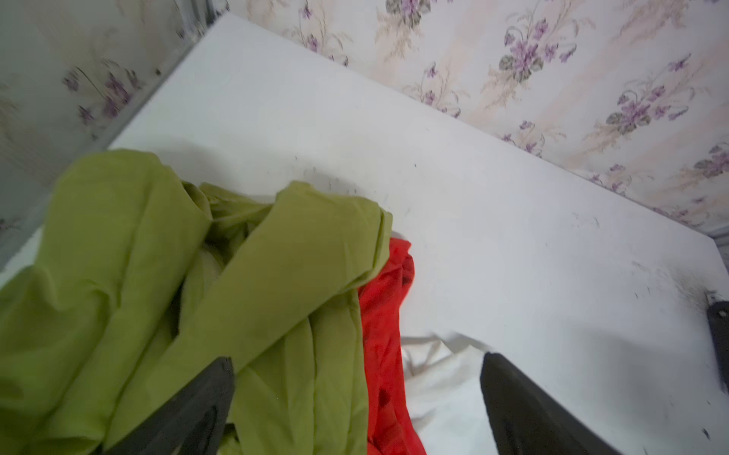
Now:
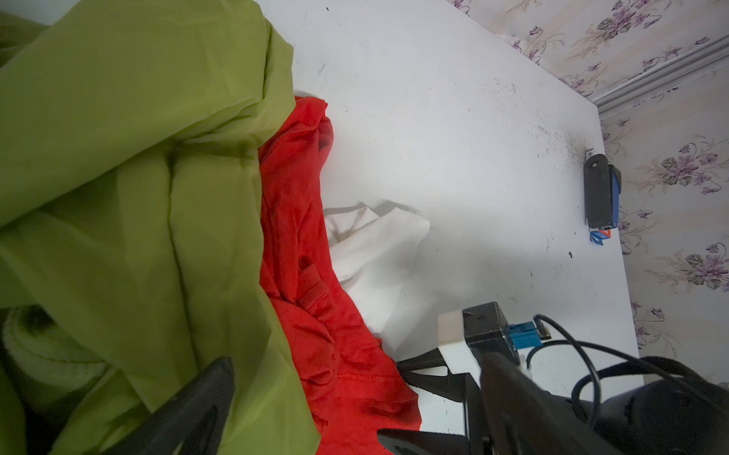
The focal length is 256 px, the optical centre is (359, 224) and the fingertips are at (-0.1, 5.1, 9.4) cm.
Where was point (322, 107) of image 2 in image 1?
[407, 247]
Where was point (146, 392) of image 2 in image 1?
out of view
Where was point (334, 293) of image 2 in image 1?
[407, 435]
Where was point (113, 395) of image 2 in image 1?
out of view
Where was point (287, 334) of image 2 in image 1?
out of view
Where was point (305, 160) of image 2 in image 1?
[391, 296]
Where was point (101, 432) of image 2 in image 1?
out of view
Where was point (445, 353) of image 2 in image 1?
out of view
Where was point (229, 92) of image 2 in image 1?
[355, 269]
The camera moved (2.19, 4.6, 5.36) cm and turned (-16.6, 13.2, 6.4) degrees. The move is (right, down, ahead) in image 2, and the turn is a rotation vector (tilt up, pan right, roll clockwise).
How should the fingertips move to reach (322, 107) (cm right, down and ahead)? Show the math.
Match in image 1: (407, 247)
Lens distortion: small, but non-square pixels can throw off triangulation
Depth by eye ≈ 27.3 cm
Right of the camera ≈ -3.9 cm
Down from the camera ≈ -11.7 cm
Offset = (right, down, depth) - fingertips = (-3.9, -11.7, 27.3) - (-0.1, 5.1, 9.4) = (-3.8, -16.8, 17.9) cm
Would the fingertips close on that exact spot? no
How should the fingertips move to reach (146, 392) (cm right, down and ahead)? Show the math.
Match in image 1: out of view, so can't triangulate
Depth by eye ≈ 10.0 cm
Right of the camera ≈ -8.3 cm
Down from the camera ≈ 6.2 cm
Offset = (right, down, depth) - fingertips = (-8.3, 6.2, 10.0) - (-0.1, 5.1, 9.4) = (-8.2, 1.1, 0.6) cm
Would the fingertips close on that exact spot? no
